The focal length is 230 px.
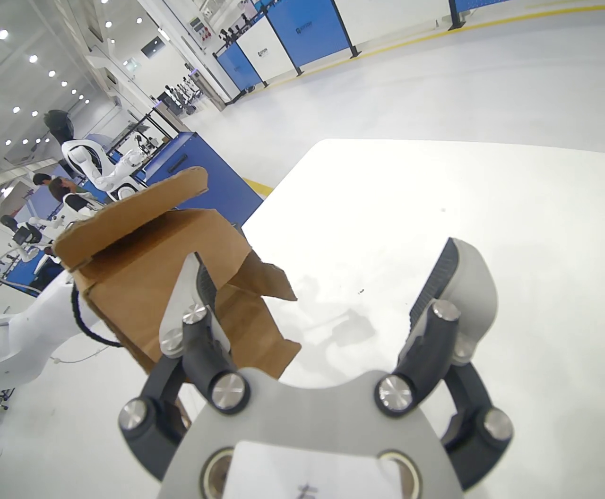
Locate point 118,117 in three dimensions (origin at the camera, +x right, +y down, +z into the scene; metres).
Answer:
(-4.616, -2.935, 5.074)

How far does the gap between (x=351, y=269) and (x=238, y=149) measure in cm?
355.2

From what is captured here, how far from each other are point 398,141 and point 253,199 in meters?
1.288

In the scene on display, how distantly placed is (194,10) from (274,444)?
6887 mm

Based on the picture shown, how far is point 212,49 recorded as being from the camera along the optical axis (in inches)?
189.33

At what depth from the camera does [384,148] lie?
59.0 centimetres

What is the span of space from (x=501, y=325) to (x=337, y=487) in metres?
0.338

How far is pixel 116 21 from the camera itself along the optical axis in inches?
172.67

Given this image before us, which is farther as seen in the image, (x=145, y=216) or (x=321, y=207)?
(x=321, y=207)

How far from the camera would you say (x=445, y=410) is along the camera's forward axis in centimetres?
25.7

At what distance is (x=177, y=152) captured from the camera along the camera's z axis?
49.31 inches

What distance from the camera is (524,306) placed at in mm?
277

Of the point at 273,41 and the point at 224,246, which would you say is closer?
the point at 224,246

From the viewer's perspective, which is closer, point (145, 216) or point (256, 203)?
point (145, 216)

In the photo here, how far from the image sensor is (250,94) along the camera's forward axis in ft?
17.362

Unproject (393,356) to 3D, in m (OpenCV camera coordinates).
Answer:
(0.118, 0.164, 0.315)

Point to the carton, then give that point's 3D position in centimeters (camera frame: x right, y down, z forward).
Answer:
(137, 270), at (-8.8, 1.6, 11.1)

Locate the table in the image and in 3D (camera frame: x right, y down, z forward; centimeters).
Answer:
(426, 198), at (22.8, -8.0, 44.4)

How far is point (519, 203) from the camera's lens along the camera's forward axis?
35.1cm
